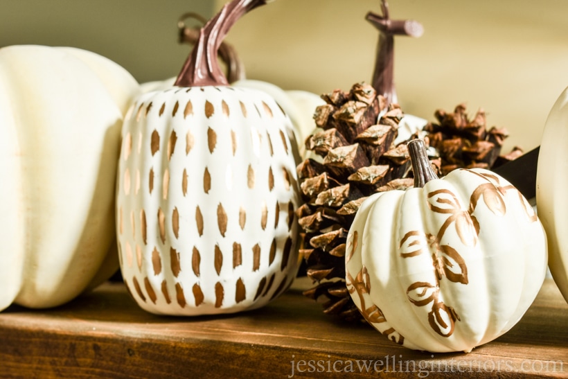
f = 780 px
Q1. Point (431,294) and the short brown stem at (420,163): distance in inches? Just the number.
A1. 2.5

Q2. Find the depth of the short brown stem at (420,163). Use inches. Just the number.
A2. 13.4

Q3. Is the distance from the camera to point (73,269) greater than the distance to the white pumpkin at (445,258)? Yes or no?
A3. Yes.

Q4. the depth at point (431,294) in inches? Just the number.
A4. 12.1

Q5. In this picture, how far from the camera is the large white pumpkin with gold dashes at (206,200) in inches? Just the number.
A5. 14.9

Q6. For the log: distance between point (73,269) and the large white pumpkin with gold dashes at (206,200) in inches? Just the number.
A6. 3.8

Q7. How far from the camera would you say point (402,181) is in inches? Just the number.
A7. 14.6

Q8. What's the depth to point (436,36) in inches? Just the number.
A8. 22.4

